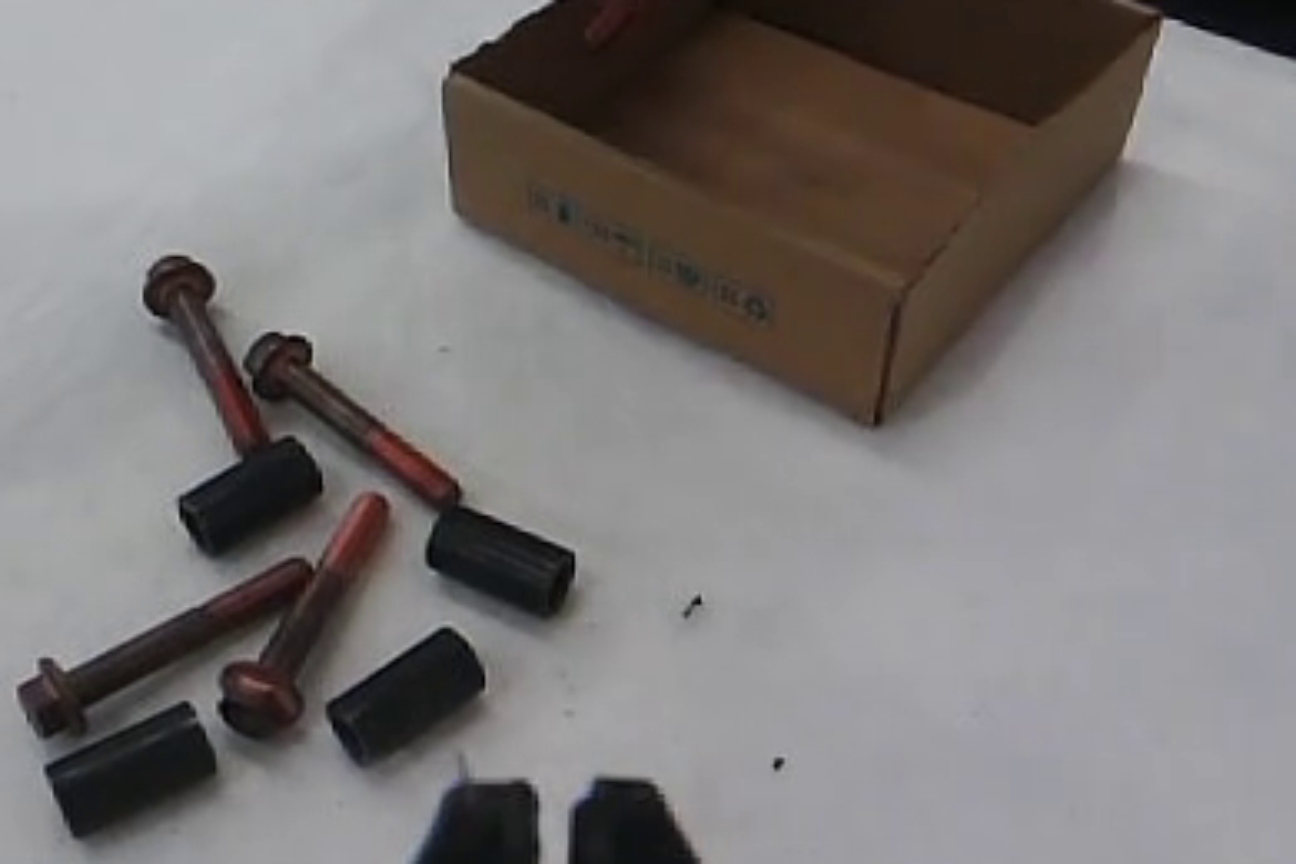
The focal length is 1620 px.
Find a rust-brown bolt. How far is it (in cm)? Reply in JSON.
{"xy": [54, 702], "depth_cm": 36.2}
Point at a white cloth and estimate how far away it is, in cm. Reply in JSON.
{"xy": [1164, 662], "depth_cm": 38.0}
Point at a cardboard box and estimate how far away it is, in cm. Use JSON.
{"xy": [815, 157], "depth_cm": 51.2}
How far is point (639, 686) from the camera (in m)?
0.38
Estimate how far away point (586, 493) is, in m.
0.42
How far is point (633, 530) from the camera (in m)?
0.41
